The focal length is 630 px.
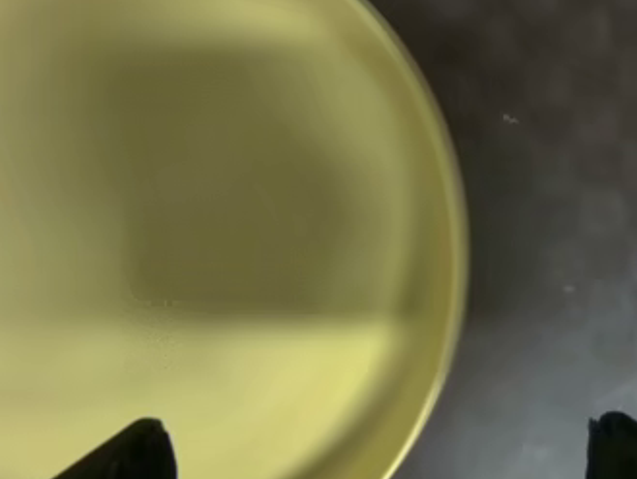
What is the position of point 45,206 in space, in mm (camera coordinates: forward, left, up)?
(196, 81, 10)

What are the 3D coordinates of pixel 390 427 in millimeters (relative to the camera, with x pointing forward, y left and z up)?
(167, -19, -50)

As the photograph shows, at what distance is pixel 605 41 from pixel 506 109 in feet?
0.107

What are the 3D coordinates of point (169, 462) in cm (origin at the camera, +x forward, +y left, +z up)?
(10.1, 2.3, -3.5)

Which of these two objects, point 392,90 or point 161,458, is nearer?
point 161,458

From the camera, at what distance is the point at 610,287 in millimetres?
167

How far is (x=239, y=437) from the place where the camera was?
18.1 centimetres

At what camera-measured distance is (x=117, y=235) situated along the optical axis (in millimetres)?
193

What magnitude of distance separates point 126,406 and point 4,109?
9.6 centimetres

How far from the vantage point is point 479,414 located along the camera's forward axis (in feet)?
0.570

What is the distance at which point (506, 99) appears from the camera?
17.1 centimetres

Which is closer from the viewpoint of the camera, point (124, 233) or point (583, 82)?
point (583, 82)

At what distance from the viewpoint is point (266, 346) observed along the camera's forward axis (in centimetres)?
18.3

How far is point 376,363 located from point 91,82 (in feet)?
0.387

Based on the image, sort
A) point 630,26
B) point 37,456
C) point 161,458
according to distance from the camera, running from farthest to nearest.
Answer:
point 37,456
point 630,26
point 161,458

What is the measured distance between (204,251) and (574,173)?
10.7 cm

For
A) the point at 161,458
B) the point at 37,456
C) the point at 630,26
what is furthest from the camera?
the point at 37,456

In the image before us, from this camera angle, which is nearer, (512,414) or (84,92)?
(512,414)

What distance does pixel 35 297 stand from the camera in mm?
195

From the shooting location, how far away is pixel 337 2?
0.164 meters

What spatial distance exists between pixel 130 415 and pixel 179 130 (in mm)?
84

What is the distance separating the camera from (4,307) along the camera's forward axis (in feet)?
0.643

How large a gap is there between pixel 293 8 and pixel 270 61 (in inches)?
0.65
